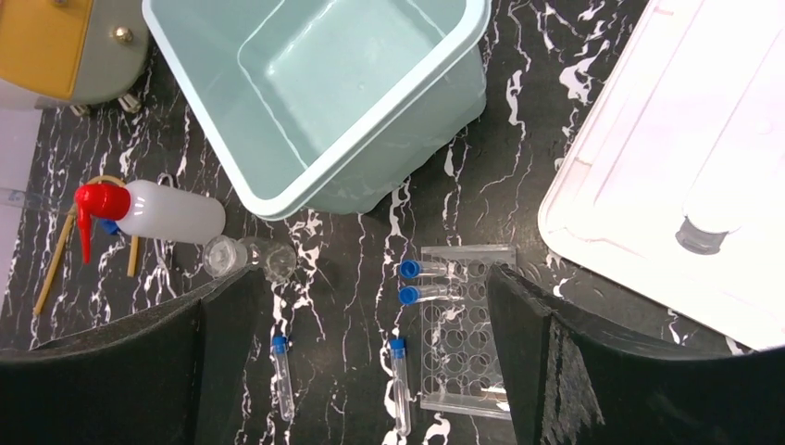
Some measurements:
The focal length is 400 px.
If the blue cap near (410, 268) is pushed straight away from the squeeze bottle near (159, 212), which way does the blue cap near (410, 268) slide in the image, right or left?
Right
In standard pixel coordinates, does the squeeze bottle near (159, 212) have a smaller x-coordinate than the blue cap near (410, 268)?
Yes
